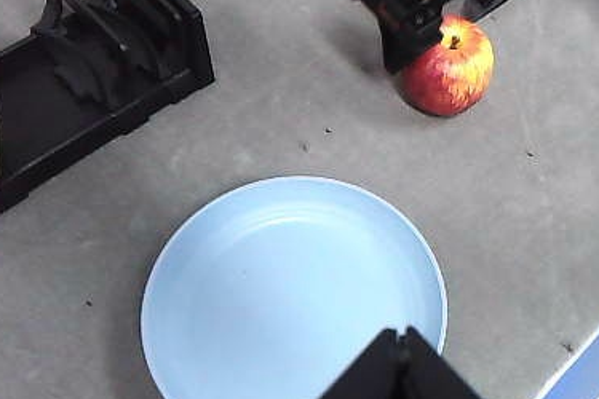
### If the photo were mistakenly rotated 180 degrees and then flipped top-to-bottom, which side of centre would the apple be on, left or right?
left

### If the camera swivels sideways, in which direction, left or right, does the apple get centred before it is lost?
right

